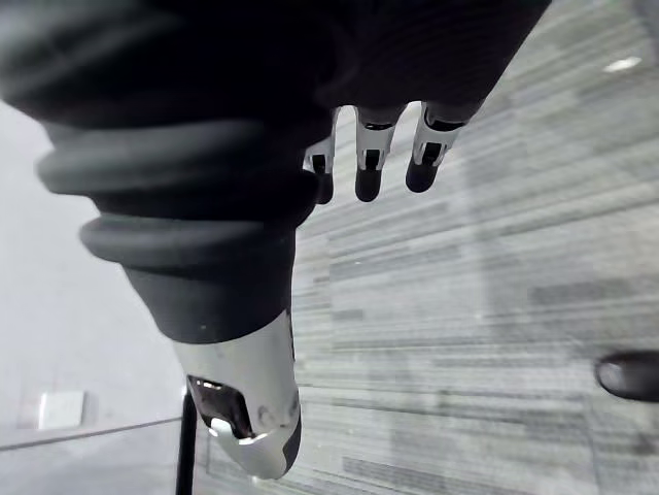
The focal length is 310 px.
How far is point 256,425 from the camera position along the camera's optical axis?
7.5 cm

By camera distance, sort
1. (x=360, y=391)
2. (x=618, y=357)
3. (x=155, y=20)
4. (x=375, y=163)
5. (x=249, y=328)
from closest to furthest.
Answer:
(x=155, y=20) → (x=249, y=328) → (x=375, y=163) → (x=618, y=357) → (x=360, y=391)

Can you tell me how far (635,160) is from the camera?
0.51 metres

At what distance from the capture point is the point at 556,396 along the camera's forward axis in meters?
0.51

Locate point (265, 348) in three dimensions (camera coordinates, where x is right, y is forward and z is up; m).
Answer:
(-0.012, 0.067, -0.019)

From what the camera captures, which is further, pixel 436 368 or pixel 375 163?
pixel 436 368

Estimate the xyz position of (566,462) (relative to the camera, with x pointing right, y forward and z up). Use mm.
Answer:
(390, 489, -324)

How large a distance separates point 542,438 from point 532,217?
0.39 meters

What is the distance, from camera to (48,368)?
78.2 cm

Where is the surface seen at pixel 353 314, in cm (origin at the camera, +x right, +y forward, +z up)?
(8.0, 79.0, -13.9)

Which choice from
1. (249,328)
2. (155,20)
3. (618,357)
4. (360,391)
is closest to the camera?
(155,20)

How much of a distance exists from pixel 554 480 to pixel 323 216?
0.75 metres

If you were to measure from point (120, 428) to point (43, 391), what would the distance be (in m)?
0.22

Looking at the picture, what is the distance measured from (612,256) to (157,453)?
47.69 inches

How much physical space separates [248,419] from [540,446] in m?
0.64

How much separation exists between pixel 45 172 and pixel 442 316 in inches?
26.91

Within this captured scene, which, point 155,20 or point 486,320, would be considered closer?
point 155,20

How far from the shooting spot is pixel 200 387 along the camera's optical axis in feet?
0.22

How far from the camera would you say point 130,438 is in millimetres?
885

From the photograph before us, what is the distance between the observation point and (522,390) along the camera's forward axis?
54.3 cm

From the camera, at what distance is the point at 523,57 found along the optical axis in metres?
0.65

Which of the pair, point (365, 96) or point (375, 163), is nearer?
point (365, 96)

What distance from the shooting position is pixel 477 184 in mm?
657
